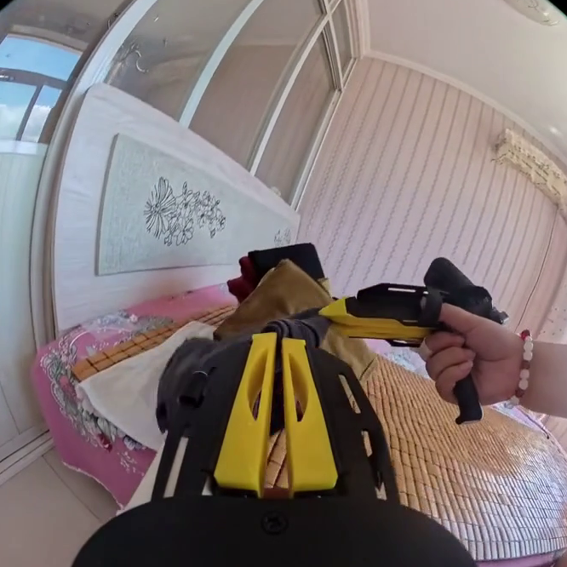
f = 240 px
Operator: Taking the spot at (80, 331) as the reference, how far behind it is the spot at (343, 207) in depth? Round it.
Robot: 1.87 meters
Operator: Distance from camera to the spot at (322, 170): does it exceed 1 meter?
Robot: yes
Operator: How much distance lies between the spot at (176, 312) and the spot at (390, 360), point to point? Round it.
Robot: 0.95 meters
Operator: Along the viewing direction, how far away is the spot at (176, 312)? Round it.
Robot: 0.72 meters
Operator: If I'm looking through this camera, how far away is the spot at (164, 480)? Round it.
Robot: 0.05 meters
